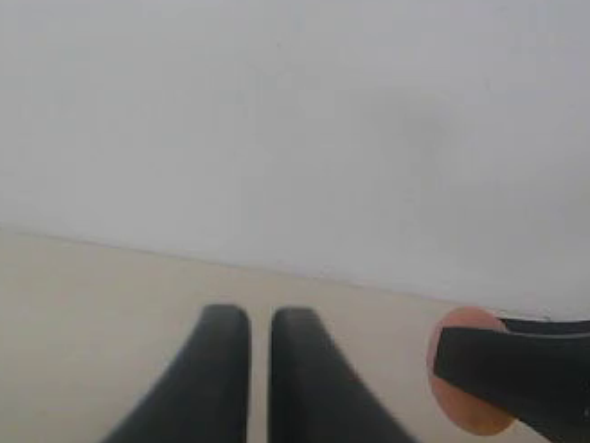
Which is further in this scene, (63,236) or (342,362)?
(63,236)

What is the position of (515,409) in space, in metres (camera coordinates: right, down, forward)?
(0.087, 0.074, 0.361)

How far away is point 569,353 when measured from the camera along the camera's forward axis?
349 millimetres

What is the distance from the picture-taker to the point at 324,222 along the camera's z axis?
0.70 m

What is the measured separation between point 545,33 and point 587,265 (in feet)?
0.60

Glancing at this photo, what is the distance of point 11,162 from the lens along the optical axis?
70.4 centimetres

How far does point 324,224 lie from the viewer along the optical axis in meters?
0.70

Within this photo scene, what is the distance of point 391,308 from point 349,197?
91 mm

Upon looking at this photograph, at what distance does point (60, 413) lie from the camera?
50.9 centimetres

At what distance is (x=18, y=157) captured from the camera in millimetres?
702

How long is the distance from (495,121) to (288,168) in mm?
159

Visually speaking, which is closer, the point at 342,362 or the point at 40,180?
the point at 342,362

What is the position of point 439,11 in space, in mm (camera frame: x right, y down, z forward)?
(103, -149, 626)

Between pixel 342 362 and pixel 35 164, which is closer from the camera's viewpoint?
pixel 342 362

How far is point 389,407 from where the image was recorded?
1.797ft

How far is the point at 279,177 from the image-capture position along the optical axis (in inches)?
27.02

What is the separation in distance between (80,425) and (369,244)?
285mm

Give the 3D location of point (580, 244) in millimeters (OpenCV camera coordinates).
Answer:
(217, 16, 684)

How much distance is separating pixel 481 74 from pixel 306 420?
584mm

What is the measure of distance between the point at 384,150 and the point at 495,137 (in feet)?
0.27

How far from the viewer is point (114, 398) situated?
20.79 inches
